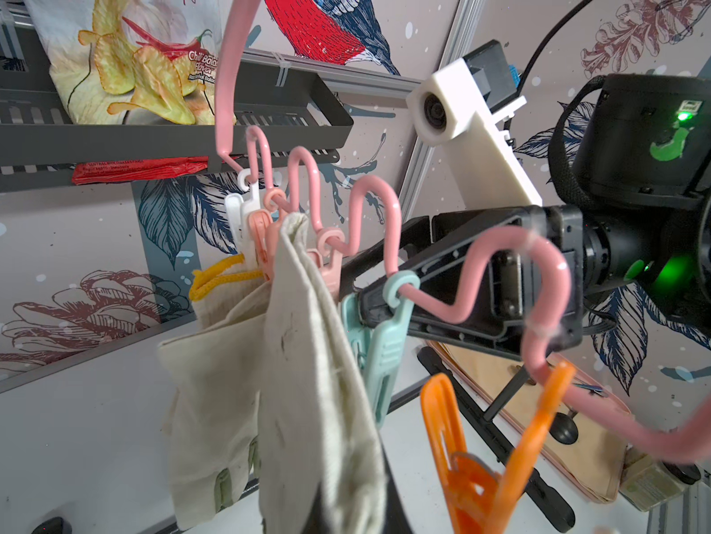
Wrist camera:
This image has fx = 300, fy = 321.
What's the z-distance of the spot at (553, 452) from the camera in inches?
About 20.8 inches.
Could you check which is nearer to the camera, the spot at (661, 515) or the spot at (461, 134)?
Going with the spot at (461, 134).
If you measured straight from the spot at (665, 494) to the spot at (191, 171) with a ruler, what would you get in inches?
Roughly 30.8 inches.
what depth is the spot at (71, 251) at
[inches]
Close to 16.9 inches.
